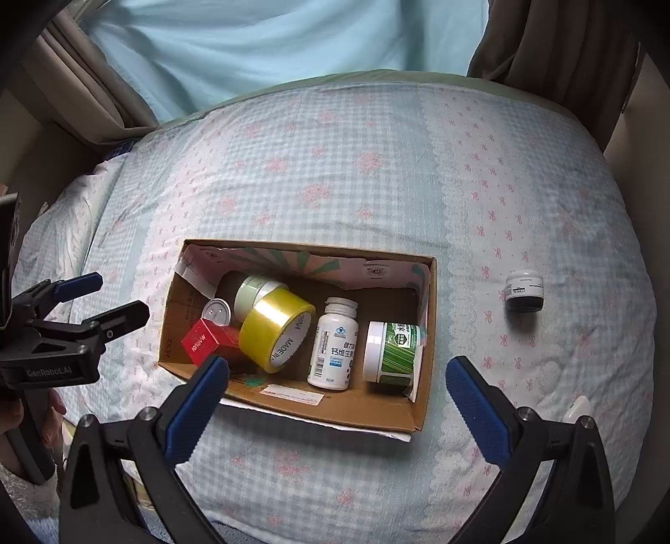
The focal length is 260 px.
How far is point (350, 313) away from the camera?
0.983 feet

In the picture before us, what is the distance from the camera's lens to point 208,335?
9.76 inches

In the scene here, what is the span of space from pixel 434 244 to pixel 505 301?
5.06 inches

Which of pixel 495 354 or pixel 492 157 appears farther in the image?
pixel 492 157

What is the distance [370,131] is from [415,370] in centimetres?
40.8

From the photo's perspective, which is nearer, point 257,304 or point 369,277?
point 257,304

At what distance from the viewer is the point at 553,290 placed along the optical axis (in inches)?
10.83

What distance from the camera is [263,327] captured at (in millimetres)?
256

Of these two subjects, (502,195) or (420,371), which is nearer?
(420,371)

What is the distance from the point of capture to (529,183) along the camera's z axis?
32.1cm

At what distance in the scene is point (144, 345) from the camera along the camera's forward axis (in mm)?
385

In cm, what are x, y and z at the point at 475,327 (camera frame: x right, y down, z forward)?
(18.3, 5.4, 29.4)

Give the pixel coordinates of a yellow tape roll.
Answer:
[274, 333]

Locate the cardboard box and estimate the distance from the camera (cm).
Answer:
(369, 408), 23.8 cm

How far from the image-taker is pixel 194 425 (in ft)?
0.245

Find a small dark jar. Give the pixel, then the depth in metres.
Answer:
[524,291], 0.248 metres

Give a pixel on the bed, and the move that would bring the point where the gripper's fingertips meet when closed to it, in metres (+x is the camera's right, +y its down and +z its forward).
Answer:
(335,168), offset (0.000, -0.234, 0.269)

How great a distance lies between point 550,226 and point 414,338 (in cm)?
31.0

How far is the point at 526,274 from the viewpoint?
0.250 metres

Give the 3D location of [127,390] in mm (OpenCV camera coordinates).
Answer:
(-430, 217, 366)

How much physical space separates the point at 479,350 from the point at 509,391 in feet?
0.251
